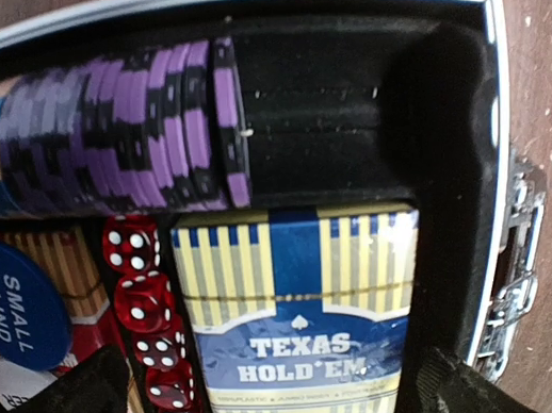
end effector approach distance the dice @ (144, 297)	0.013 m
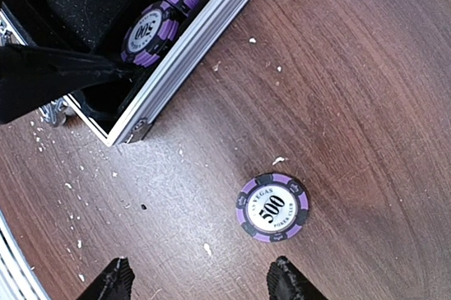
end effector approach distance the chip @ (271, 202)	0.051 m
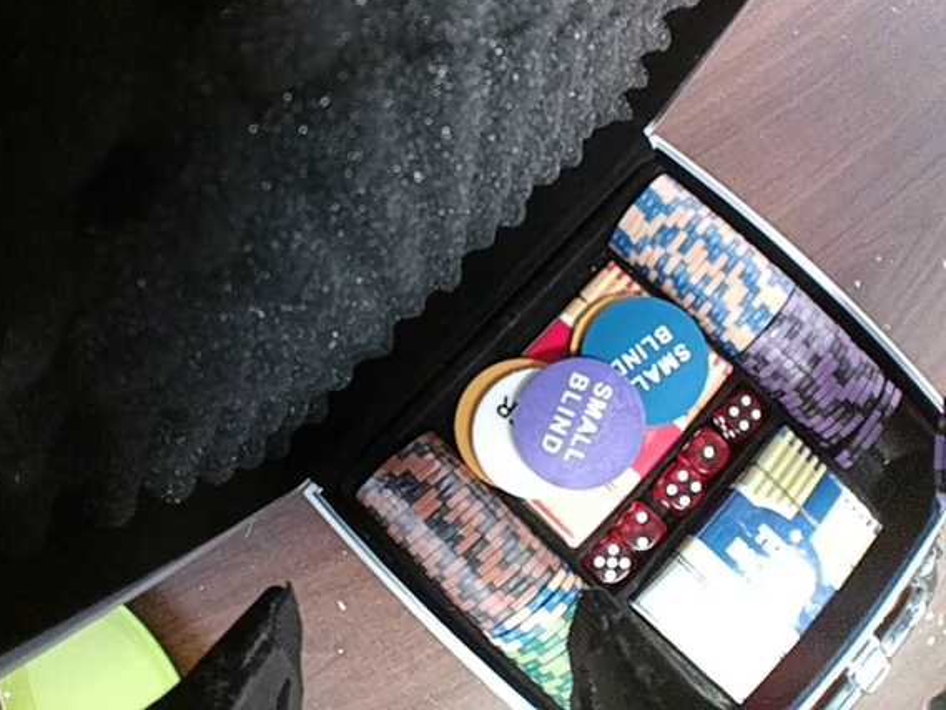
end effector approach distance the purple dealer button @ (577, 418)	0.096 m
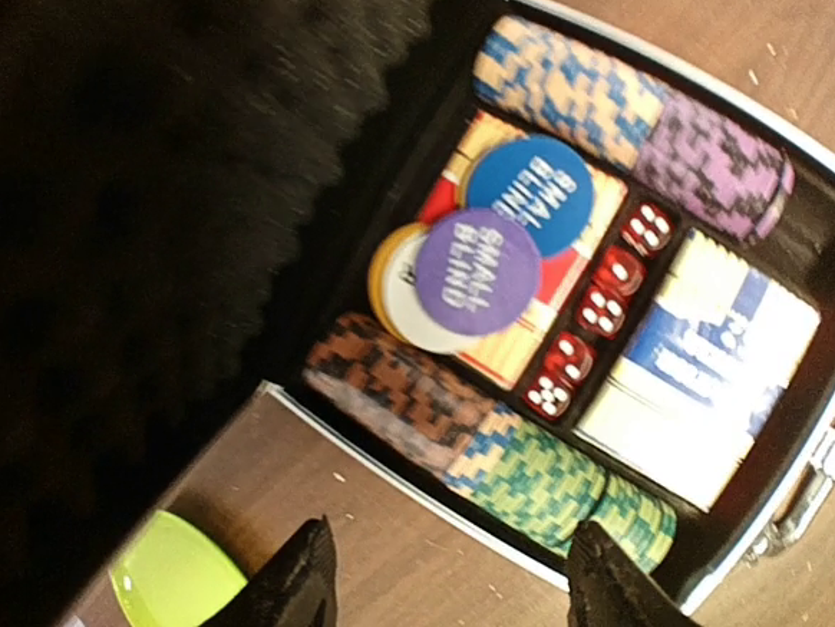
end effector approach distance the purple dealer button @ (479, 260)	0.100 m
